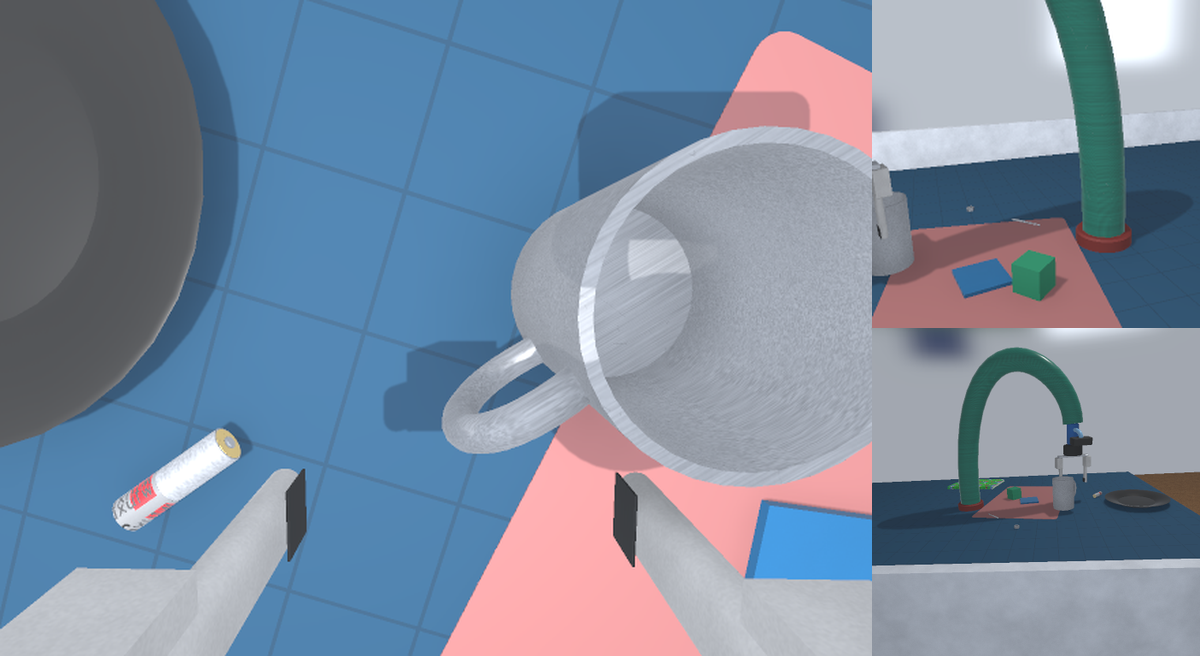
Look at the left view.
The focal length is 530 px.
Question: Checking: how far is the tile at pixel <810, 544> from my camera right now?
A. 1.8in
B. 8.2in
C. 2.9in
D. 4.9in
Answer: B. 8.2in

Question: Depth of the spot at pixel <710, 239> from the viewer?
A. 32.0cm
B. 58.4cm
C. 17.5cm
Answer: C. 17.5cm

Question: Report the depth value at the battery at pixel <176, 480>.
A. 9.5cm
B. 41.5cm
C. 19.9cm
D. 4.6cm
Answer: C. 19.9cm

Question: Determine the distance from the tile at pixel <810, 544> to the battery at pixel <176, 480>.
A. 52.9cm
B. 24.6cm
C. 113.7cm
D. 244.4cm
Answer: B. 24.6cm

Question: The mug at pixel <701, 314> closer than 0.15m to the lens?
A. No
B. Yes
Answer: A. No

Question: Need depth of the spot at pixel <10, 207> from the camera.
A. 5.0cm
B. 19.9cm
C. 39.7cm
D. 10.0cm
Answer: B. 19.9cm

